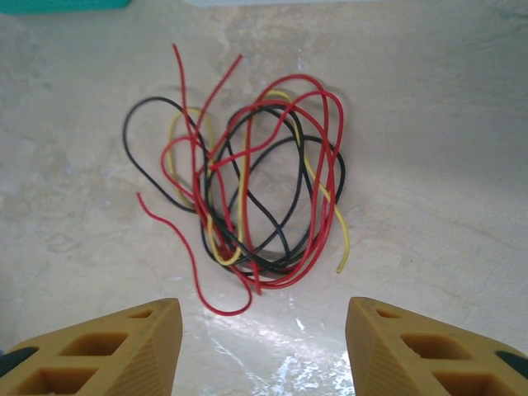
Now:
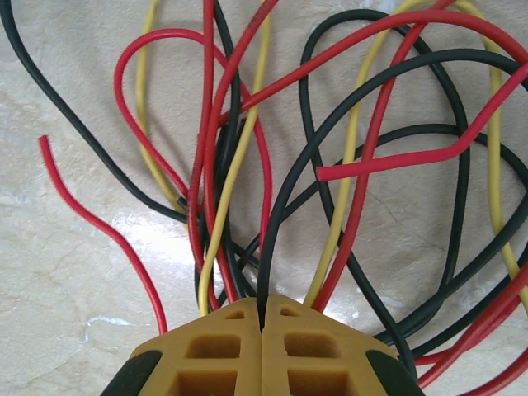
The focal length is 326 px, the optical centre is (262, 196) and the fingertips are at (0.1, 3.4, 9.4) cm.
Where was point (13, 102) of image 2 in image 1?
[127, 182]
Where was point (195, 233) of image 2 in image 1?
[201, 217]
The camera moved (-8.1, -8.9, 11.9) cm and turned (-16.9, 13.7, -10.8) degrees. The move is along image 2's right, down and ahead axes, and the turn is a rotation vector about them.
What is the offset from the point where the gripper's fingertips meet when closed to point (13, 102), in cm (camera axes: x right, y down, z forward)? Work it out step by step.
In image 1: (127, 182)
Lens distortion: small
With the camera's turn undone = (127, 182) rotated by (16.9, -13.7, 10.8) degrees = (24, 31)
Shift in y = 31 - 102 = -71 px
Pixels from centre = 31 - 196 = -165 px
Depth = (focal length × move down - pixels from centre × move ahead) / shift = (326 × (-8.9) - (-165) × 11.9) / (-71) = (-2901.4 - (-1963.5)) / (-71) = -937.9 / (-71) = 13.2 cm
Right of the camera = (x - centre x) × depth / focal length = (13 - 262) × 13.2 / 326 = -10.1 cm
Down from the camera = (y - centre y) × depth / focal length = (102 - 196) × 13.2 / 326 = -3.8 cm
From the fingertips = (right, down, depth) - fingertips = (-10.1, -3.8, 13.2) - (0.1, 3.4, 9.4) = (-10.2, -7.2, 3.8) cm
Between the fingers? no
